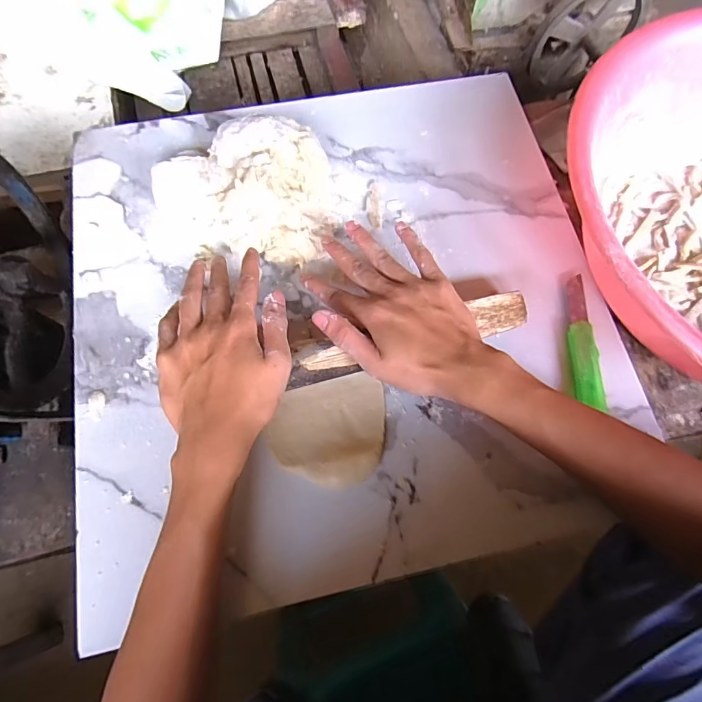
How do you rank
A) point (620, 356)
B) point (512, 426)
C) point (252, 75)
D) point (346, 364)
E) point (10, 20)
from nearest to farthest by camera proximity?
point (512, 426) → point (346, 364) → point (620, 356) → point (10, 20) → point (252, 75)

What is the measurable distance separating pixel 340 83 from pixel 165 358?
877 mm

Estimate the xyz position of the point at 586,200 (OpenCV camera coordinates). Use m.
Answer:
(0.181, -0.115, 0.322)

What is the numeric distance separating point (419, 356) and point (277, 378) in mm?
109

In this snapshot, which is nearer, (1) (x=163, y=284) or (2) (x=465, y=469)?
(2) (x=465, y=469)

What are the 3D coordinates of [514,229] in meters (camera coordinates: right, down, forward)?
(0.170, -0.126, 0.439)

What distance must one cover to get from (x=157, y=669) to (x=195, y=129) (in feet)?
1.587

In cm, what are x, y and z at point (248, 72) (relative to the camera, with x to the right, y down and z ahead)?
(-23.9, -65.3, 102.0)

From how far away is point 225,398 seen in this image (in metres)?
0.308

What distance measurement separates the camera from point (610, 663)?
1.219ft

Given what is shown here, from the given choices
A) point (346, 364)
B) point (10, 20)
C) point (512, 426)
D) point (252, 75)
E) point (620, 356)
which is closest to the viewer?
point (512, 426)

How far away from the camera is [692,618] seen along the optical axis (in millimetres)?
329

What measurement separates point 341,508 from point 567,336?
25.5 centimetres

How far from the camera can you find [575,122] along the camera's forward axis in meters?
0.347

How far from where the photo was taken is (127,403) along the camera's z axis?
14.94 inches

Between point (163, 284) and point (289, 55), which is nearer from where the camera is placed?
point (163, 284)

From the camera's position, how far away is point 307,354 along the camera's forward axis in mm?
350

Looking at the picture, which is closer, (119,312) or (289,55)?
(119,312)

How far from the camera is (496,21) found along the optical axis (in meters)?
0.762

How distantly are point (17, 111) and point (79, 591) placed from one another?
2.644ft

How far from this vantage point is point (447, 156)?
46.4 centimetres

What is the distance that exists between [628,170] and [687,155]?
7.6cm

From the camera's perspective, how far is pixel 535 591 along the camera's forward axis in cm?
104.5
